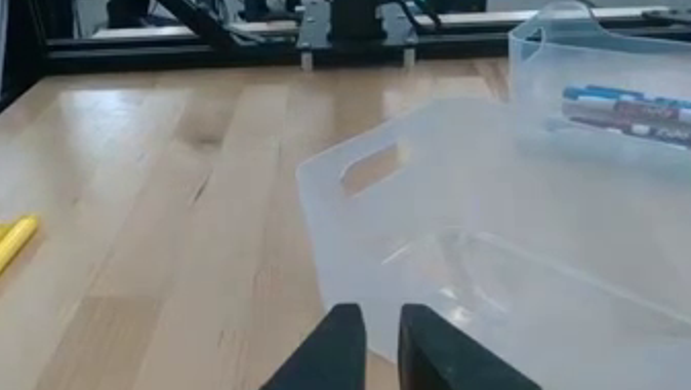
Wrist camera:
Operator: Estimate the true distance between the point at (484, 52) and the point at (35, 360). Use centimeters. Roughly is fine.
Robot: 60 centimetres
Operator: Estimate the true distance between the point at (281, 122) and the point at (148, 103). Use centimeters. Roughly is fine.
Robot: 16 centimetres
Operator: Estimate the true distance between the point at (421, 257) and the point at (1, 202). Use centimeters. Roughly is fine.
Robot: 32 centimetres
